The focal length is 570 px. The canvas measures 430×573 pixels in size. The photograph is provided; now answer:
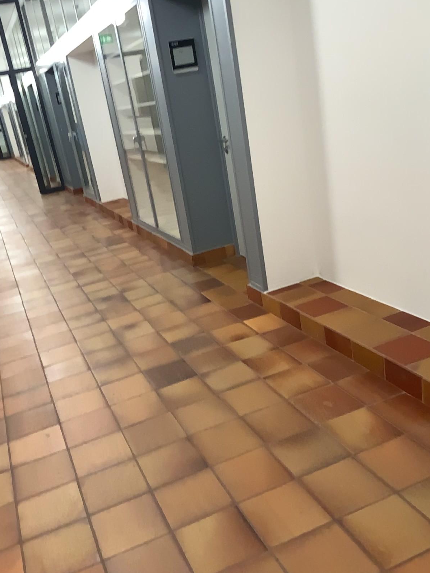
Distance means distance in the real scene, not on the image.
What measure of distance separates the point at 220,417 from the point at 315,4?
2239 millimetres

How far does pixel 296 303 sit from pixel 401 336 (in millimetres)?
834

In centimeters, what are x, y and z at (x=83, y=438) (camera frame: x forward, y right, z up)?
(262, -61, -70)

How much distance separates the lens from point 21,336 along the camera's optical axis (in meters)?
4.06

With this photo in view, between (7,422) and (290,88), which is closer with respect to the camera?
(7,422)

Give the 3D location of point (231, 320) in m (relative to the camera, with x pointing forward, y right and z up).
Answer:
(3.66, 0.11, -0.22)

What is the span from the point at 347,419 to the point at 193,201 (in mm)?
2883

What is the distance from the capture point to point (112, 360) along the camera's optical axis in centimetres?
339

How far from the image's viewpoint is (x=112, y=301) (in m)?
4.42

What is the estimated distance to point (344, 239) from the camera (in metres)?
3.48

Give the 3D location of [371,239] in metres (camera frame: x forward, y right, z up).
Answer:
(3.22, 0.87, 0.26)

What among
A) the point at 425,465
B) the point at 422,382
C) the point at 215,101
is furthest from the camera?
the point at 215,101

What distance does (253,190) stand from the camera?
11.7 feet

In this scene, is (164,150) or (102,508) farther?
(164,150)

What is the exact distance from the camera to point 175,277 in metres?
4.74

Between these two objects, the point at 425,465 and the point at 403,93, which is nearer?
the point at 425,465

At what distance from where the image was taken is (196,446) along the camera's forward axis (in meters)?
2.43

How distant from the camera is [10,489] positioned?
2.35m

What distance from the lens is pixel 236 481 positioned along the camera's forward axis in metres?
2.17

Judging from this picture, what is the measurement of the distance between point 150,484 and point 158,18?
11.9ft

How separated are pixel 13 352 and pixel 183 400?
5.12 feet

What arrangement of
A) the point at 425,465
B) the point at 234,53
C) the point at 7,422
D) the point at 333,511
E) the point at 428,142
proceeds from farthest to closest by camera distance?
the point at 234,53, the point at 7,422, the point at 428,142, the point at 425,465, the point at 333,511

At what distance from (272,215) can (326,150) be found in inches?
20.6
